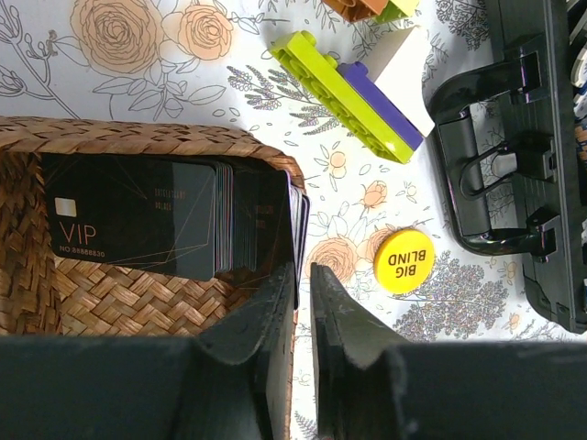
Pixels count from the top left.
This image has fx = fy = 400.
Of the pair the spot at pixel (405, 83) and the spot at pixel (222, 298), the one farther out is the spot at pixel (222, 298).
Between the spot at pixel (142, 317) and the spot at pixel (162, 239), the object deeper in the scene is the spot at pixel (142, 317).
The scene depth at the spot at pixel (378, 219) is 272 mm.
